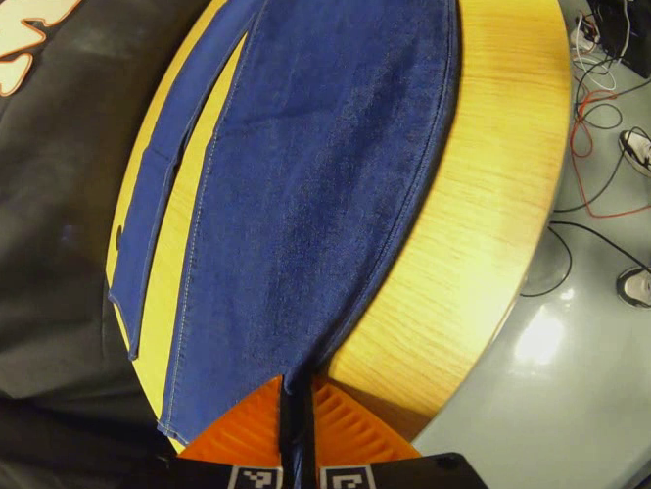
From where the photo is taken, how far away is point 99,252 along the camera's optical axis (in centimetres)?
67.3

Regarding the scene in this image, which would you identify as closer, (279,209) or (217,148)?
(279,209)

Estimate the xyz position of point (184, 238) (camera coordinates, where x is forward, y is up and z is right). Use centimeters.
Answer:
(28.2, 0.7, -13.6)

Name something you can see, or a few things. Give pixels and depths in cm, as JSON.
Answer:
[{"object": "wooden table", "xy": [499, 171], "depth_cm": 9.5}, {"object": "jeans", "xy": [303, 161], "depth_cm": 15.5}]

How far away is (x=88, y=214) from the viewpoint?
0.613 m

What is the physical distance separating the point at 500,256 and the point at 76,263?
2.896 ft

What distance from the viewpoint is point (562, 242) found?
0.707 metres

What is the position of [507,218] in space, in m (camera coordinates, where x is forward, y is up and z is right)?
(0.093, 0.010, 0.061)

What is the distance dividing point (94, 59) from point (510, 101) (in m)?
0.816

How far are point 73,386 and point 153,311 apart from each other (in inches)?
29.86

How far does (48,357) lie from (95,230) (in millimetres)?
466

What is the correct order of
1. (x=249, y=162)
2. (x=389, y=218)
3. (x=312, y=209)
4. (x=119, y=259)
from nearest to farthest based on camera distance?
1. (x=389, y=218)
2. (x=312, y=209)
3. (x=249, y=162)
4. (x=119, y=259)

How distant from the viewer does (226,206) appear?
0.675 feet

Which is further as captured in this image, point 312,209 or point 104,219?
point 104,219

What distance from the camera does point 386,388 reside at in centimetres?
11.3

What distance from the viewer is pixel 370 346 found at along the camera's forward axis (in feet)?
0.401

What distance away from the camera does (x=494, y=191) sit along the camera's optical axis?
9.6 cm

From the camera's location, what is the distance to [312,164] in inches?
5.85
